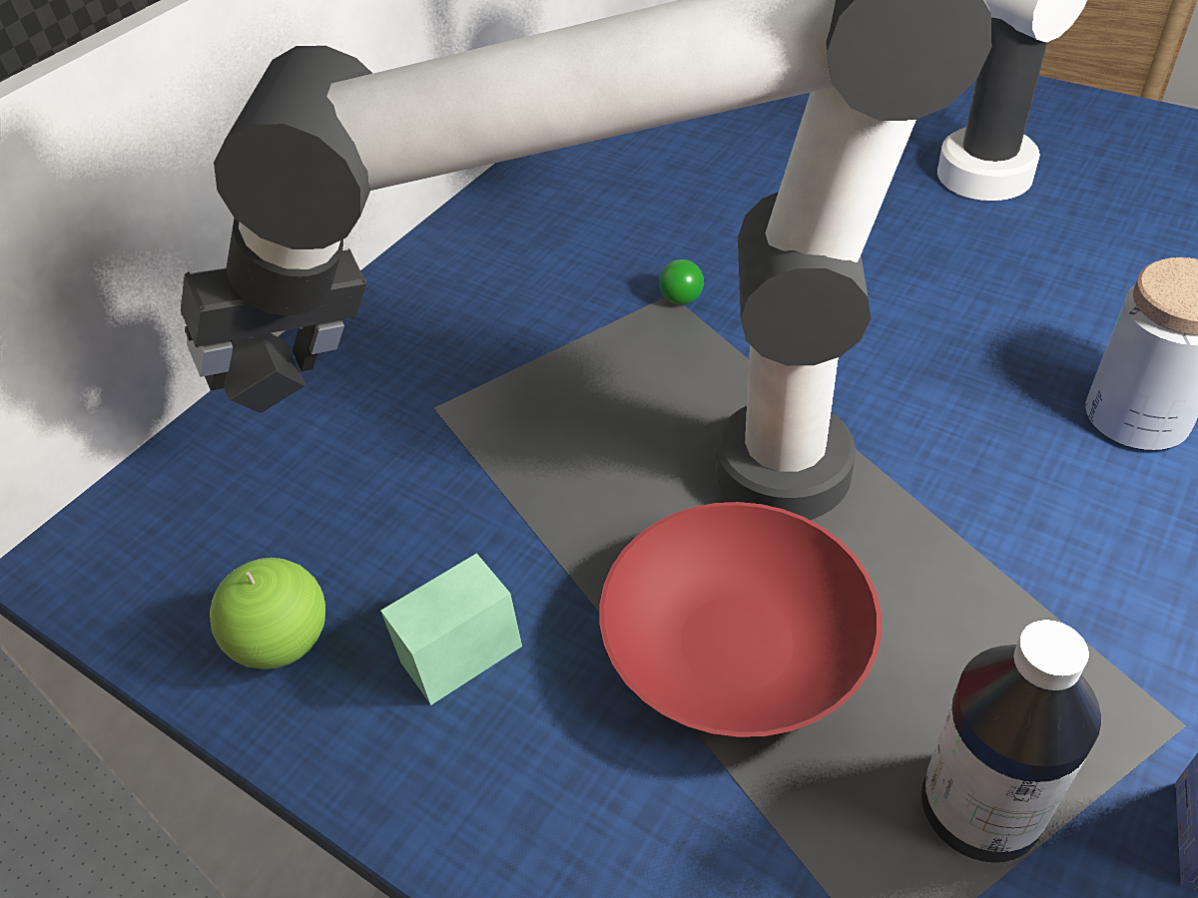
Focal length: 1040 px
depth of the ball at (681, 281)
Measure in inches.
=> 35.6 inches
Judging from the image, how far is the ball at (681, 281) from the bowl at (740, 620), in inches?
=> 13.1 inches
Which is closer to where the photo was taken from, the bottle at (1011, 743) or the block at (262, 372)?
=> the bottle
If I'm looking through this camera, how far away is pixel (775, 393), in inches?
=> 27.3 inches
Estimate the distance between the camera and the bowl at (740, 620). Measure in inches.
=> 27.4 inches
